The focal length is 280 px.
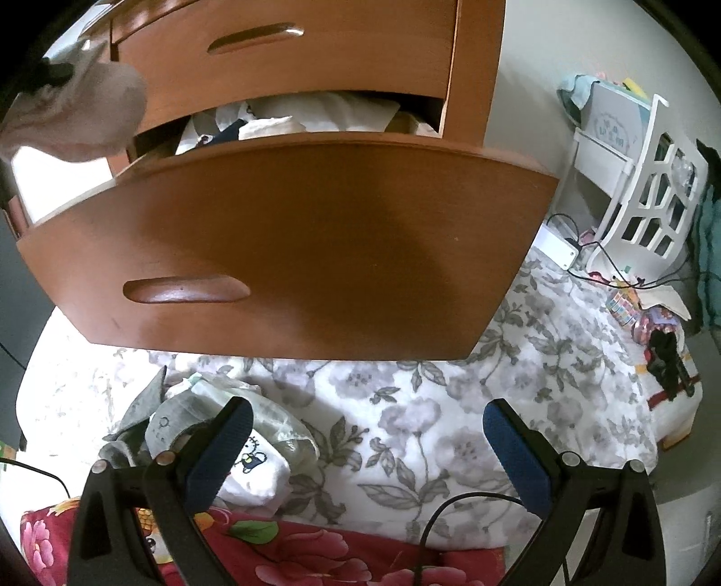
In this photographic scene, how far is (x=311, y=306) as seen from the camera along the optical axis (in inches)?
5.83

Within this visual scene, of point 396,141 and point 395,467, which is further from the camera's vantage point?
point 395,467

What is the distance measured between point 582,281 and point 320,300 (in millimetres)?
571

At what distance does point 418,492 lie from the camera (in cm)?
23.3

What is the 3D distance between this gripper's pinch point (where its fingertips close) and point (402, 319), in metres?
0.049

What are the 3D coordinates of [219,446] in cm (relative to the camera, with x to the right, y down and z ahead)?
(-4.9, 4.4, 7.7)

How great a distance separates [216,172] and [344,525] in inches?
11.31

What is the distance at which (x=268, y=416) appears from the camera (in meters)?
0.229

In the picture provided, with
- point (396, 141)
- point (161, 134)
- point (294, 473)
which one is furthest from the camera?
point (161, 134)

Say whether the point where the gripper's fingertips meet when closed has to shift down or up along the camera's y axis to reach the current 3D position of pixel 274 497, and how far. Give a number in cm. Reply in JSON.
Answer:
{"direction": "down", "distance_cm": 11.7}

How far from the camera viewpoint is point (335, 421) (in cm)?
28.1

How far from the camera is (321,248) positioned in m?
0.117

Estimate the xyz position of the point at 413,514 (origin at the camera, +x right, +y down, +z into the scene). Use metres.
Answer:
(0.048, 0.194, 0.219)

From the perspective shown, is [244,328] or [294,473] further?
[294,473]

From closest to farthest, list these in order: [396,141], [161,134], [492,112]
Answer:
[396,141], [161,134], [492,112]

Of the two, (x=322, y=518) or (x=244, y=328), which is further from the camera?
(x=322, y=518)

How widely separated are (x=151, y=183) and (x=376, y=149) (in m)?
0.096

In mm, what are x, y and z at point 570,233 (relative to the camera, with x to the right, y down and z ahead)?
(529, -216, 544)

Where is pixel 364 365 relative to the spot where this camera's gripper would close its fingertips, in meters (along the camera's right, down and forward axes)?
(-0.001, 0.021, 0.195)

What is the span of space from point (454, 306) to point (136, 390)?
0.400 m

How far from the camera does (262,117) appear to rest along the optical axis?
238 millimetres

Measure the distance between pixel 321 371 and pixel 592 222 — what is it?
950 mm

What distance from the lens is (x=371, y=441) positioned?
269mm

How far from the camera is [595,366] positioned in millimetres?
324

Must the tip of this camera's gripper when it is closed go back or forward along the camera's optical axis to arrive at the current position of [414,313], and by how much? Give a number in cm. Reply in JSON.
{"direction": "forward", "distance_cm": 2.3}

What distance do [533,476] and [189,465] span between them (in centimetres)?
10.6

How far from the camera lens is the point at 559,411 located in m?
0.283
